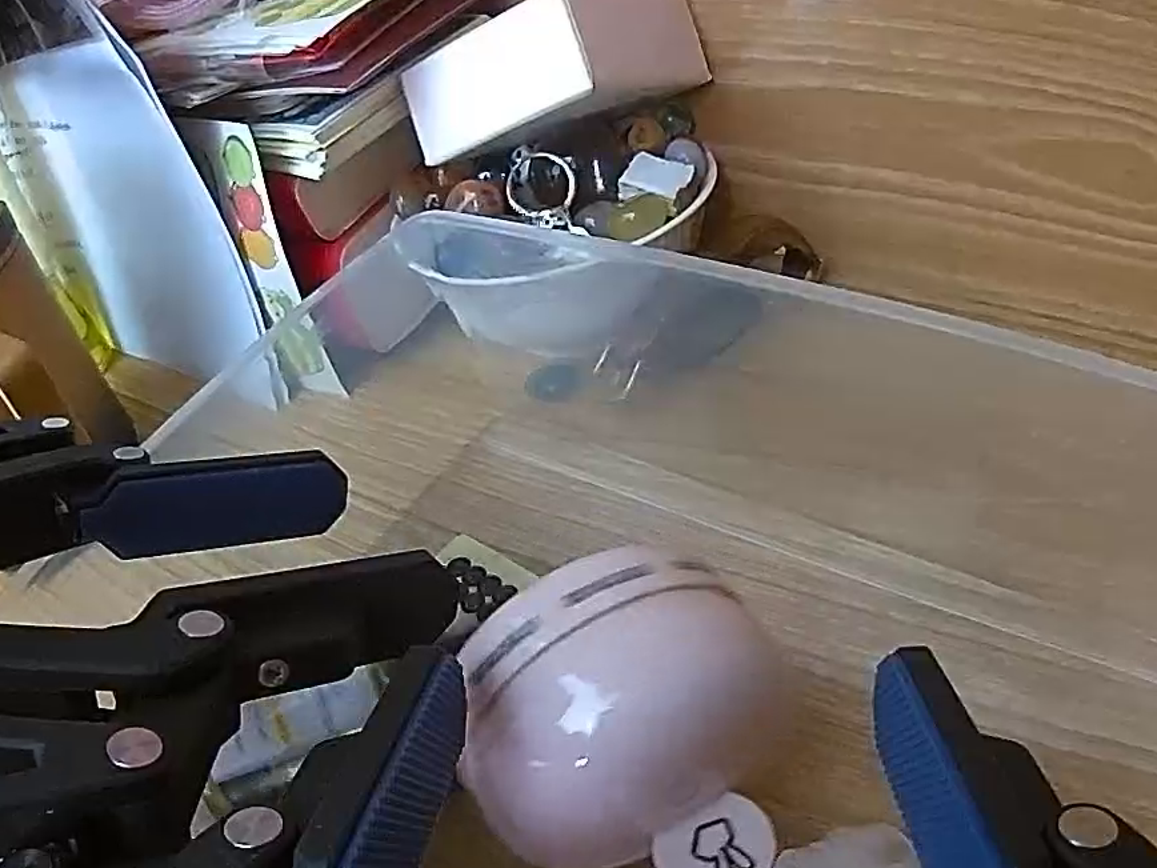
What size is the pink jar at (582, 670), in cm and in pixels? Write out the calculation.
True size ≈ 4.7 cm
Edges: (523, 591), (693, 817)
Size in pixels = √((693 − 523)² + (817 − 591)²) = 283 px
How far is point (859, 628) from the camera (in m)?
0.194
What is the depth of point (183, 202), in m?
0.238
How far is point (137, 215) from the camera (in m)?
0.259
